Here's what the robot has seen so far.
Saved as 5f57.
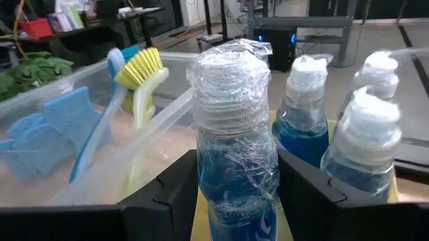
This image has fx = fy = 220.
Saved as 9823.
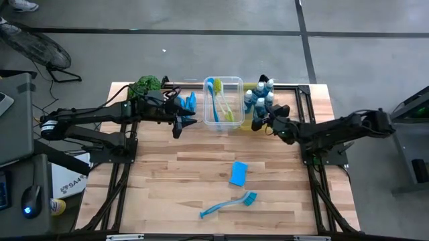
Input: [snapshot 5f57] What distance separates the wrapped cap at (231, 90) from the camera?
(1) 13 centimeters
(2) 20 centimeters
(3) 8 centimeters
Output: (3) 8 centimeters
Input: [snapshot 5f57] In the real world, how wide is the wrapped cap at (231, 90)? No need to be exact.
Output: 3 centimeters
